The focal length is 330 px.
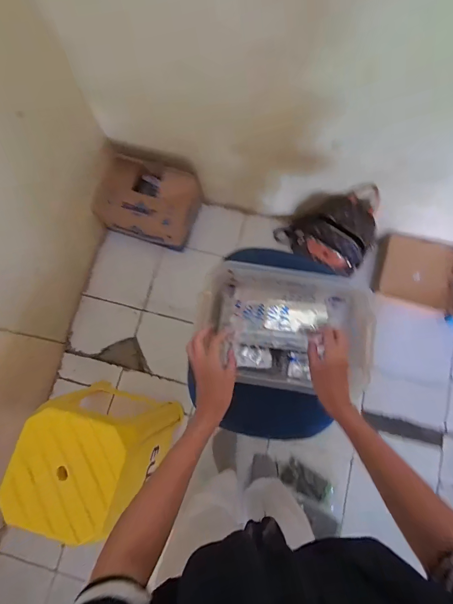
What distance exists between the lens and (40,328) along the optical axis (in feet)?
3.541

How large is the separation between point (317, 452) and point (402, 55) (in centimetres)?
123.6

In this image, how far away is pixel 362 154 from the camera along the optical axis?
1.021 m

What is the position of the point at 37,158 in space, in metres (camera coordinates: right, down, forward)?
(-0.505, -0.384, 0.890)

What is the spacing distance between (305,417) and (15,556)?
3.574 ft

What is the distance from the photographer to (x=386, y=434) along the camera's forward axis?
1237mm

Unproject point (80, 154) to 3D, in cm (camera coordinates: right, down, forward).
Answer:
(-44.0, -44.2, 100.1)

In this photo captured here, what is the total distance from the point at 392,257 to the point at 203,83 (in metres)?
0.904

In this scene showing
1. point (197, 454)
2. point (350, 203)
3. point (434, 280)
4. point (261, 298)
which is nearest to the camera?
point (197, 454)

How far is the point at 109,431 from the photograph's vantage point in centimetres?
77.9

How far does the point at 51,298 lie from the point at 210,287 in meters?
0.643

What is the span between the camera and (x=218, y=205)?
4.289ft

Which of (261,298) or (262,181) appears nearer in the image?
(261,298)

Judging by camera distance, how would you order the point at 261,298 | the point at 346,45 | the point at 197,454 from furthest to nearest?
the point at 346,45, the point at 261,298, the point at 197,454

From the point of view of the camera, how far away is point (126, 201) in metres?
1.181

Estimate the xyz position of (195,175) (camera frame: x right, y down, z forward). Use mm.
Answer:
(-111, -454, 1191)

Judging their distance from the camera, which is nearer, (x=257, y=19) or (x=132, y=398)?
(x=257, y=19)

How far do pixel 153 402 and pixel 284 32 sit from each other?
1039mm

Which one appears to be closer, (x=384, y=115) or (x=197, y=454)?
(x=197, y=454)

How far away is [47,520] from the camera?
730mm

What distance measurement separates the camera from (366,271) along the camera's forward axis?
53.45 inches

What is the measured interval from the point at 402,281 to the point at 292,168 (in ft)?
2.028

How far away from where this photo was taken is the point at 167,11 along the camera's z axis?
2.684ft
